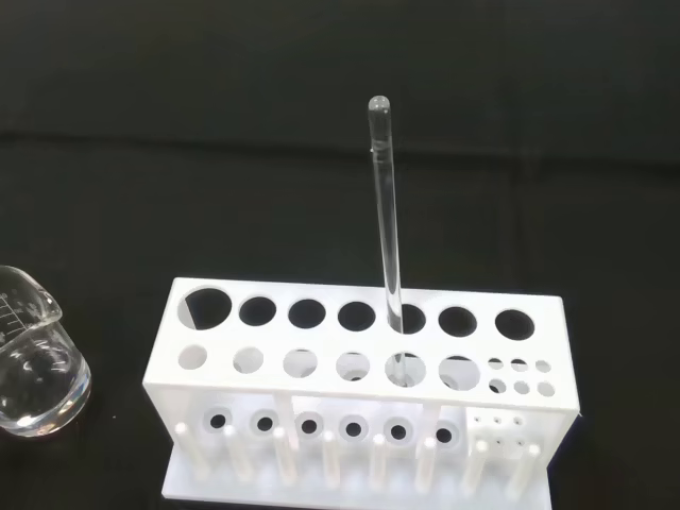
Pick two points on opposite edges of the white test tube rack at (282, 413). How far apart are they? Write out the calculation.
True size ≈ 22.6 cm
Opposite edges: (145, 388), (578, 408)
Size in the image = sqrt((578 - 145)^2 + (408 - 388)^2) = 433 px
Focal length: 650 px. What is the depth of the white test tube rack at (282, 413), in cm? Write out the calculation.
Depth = focal length * true size / size in the image = 650 * 22.6 / 433 = 33.9 cm
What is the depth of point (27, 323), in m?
0.427
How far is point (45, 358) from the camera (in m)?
0.429
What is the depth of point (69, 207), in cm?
54.6
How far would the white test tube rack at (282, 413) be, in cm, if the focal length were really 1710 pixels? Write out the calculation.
Depth = focal length * true size / size in the image = 1710 * 22.6 / 433 = 89.3 cm
